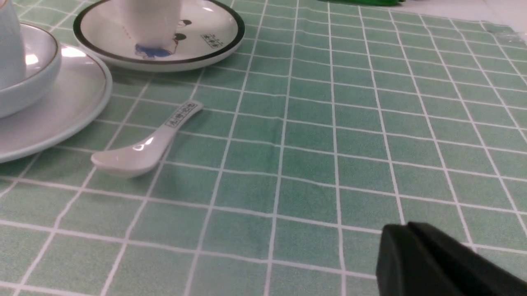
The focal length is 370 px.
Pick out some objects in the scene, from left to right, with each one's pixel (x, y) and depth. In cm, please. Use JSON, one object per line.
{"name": "white cup", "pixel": [12, 65], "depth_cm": 30.0}
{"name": "white bowl", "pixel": [43, 56], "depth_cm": 32.8}
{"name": "white plate", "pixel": [82, 89], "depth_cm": 34.4}
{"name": "white spoon", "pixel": [138, 159], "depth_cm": 28.8}
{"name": "white cup", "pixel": [152, 24], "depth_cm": 39.8}
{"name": "white plate", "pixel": [208, 31], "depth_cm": 46.9}

